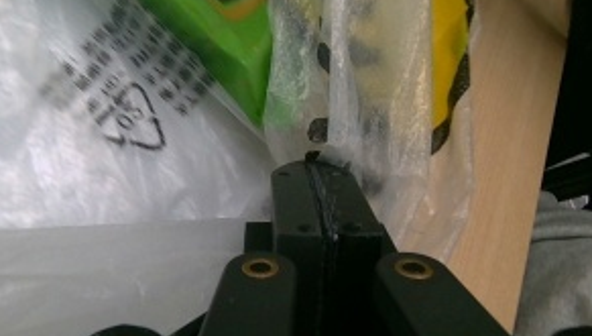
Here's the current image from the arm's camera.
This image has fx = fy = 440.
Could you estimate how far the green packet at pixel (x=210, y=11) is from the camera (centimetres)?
around 10.3 centimetres
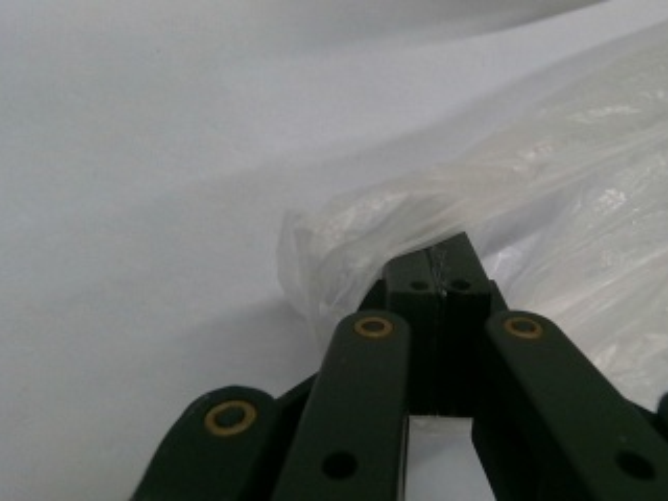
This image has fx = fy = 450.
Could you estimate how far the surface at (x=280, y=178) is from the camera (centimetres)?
around 11.1 centimetres
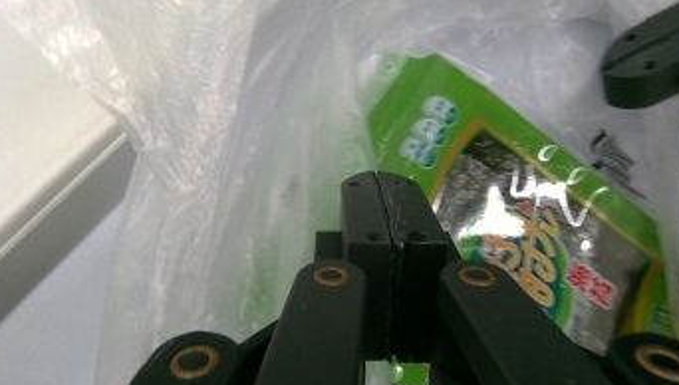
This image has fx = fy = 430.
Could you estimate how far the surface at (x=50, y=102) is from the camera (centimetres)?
around 13.1 centimetres
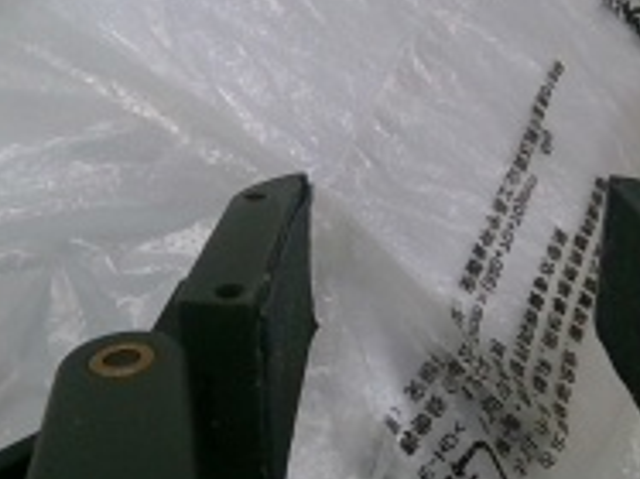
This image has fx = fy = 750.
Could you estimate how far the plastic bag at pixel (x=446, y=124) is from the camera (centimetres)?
around 14.3 centimetres
